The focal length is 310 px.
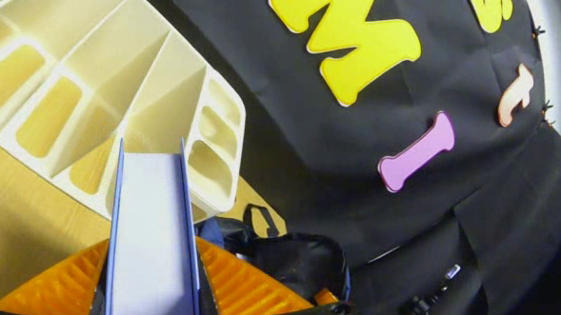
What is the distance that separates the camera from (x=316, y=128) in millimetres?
783

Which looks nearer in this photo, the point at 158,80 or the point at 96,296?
the point at 96,296

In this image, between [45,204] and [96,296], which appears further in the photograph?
[45,204]

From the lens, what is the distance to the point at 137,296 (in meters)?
0.097

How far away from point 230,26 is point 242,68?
11.3 cm

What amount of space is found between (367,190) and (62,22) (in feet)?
2.845

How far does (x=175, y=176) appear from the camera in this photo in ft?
0.478

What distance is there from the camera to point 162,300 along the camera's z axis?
0.099m

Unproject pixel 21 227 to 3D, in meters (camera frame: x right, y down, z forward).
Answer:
(-0.231, 0.090, 0.201)

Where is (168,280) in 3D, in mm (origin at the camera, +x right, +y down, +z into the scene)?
(-39, 57, 106)

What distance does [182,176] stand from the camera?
0.147m

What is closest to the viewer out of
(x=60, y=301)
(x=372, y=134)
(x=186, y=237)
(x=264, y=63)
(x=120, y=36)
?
(x=60, y=301)

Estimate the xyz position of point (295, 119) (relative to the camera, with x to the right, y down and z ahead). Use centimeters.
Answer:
(4.1, -10.5, 76.1)

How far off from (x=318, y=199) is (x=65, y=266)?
820 millimetres

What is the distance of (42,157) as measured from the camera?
0.842ft

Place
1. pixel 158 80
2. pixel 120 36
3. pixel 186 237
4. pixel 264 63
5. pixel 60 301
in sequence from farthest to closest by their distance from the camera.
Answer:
1. pixel 264 63
2. pixel 158 80
3. pixel 120 36
4. pixel 186 237
5. pixel 60 301

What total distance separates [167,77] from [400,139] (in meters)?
0.666

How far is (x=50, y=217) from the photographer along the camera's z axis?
0.241 meters

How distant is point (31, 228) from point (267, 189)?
0.683 meters

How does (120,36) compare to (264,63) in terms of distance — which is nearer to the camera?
(120,36)

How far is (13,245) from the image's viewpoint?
18.6 centimetres

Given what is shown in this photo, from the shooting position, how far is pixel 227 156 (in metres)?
0.384

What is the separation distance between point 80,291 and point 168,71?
395 mm
